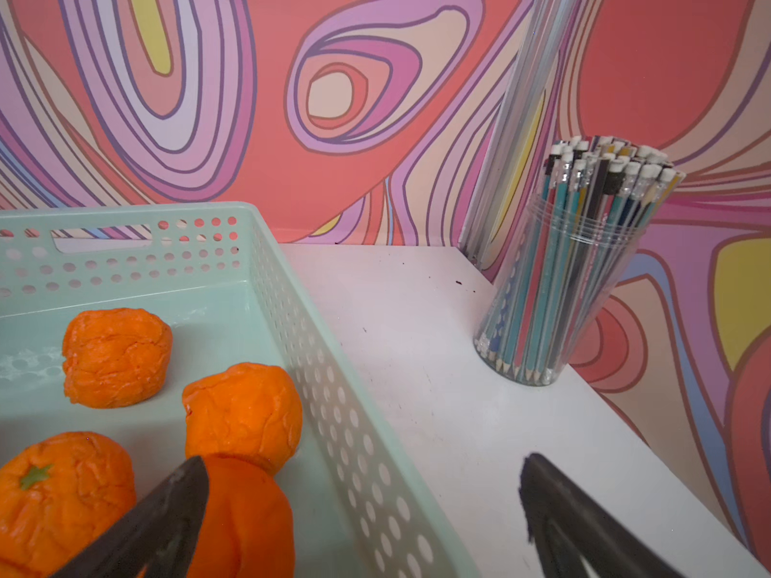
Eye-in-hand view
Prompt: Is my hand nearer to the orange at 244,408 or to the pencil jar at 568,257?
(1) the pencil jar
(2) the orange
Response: 2

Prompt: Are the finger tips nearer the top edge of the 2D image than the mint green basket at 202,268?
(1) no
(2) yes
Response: 1

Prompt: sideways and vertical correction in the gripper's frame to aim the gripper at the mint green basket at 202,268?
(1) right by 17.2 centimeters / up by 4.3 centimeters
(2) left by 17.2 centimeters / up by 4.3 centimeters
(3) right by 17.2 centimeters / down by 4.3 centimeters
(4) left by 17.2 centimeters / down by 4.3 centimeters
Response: 4

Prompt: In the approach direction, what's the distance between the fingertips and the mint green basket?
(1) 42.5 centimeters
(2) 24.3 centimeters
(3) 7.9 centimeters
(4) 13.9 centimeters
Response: 2

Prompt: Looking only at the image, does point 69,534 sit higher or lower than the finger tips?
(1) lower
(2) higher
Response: 1

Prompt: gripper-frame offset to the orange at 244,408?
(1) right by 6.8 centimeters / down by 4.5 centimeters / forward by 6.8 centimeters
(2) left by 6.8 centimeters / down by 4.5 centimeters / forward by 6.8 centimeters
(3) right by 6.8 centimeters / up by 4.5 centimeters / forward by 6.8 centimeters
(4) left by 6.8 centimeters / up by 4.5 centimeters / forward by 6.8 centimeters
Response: 2

